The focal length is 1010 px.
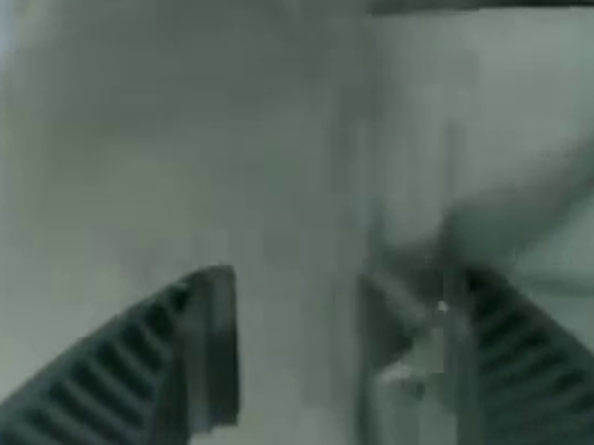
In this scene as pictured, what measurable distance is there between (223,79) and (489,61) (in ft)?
0.131

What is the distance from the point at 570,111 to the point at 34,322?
0.091m

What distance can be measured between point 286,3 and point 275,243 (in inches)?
1.46

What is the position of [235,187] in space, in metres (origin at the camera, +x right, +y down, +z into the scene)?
(-0.010, -0.005, 0.157)

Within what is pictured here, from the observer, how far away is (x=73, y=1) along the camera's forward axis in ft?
0.504

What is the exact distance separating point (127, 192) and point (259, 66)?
0.029 metres

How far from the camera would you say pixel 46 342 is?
0.169m

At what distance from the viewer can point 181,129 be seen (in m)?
0.156

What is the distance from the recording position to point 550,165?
151 mm

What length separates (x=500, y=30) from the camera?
145 millimetres

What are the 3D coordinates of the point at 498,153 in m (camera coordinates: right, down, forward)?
(0.030, -0.010, 0.151)

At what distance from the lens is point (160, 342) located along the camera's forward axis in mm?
117

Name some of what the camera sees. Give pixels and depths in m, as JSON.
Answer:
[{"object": "olive shirt", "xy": [480, 102], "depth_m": 0.149}]

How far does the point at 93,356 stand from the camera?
0.113 metres

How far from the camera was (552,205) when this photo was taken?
0.499ft
